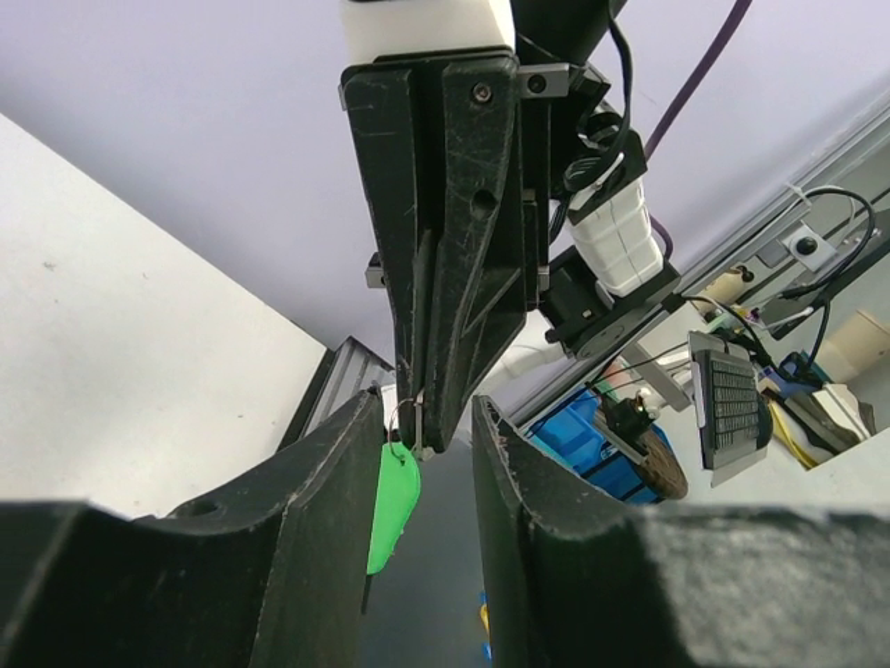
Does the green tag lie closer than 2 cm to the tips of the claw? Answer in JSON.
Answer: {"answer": false}
